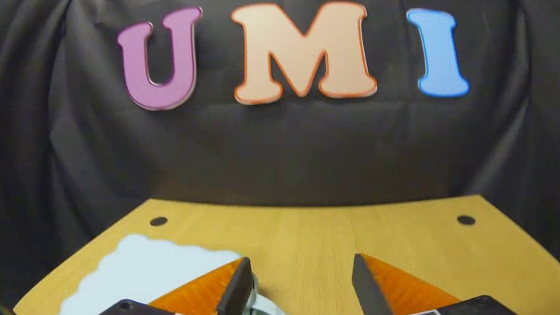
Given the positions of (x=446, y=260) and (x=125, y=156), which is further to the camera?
(x=125, y=156)

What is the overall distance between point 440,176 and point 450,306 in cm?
66.7

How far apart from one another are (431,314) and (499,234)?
1.939 ft

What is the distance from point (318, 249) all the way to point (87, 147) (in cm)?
83.2

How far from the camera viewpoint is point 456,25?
0.458 metres

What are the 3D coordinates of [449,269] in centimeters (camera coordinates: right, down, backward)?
(32.0, 24.7, -34.2)

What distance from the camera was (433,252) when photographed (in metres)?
0.403

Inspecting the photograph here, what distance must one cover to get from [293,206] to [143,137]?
494mm

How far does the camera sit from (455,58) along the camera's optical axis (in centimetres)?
48.6

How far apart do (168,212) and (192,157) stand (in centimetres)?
20.9

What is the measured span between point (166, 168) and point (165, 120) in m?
0.162

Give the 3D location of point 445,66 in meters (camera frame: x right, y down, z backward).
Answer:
(0.431, -0.276, -0.497)

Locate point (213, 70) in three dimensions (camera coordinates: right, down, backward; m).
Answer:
(-0.169, -0.245, -0.559)

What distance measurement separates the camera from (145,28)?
52.8cm

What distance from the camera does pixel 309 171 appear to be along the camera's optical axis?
0.633 meters

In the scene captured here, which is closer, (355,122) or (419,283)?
(419,283)

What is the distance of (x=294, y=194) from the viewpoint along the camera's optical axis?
2.177 ft

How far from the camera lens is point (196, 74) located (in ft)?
1.849

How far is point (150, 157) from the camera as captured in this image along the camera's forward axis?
0.666 metres

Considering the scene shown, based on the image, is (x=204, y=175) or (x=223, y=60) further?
(x=204, y=175)

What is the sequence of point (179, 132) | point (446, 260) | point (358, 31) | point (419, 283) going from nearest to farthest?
point (419, 283)
point (446, 260)
point (358, 31)
point (179, 132)

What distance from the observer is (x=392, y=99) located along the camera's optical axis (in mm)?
543

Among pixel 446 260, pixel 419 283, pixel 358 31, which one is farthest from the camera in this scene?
pixel 358 31
